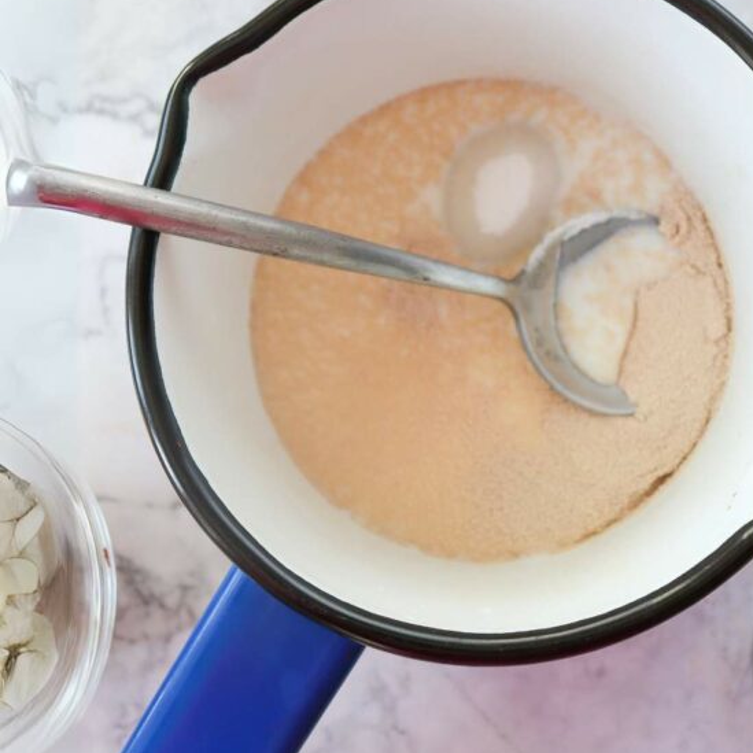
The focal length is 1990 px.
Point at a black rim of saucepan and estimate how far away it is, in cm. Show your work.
Location: (600, 622)
Edges: (296, 604), (718, 8)
Span in the image = sqrt((718 - 296)**2 + (604 - 8)**2) = 730 px
Physical span ~ 16.0 cm
Distance = focal length * physical span / span in the image = 1990 * 16.0 / 730 = 43.6 cm
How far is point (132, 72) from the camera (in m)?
0.527
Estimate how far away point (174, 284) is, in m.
0.453
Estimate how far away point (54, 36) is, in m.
0.529
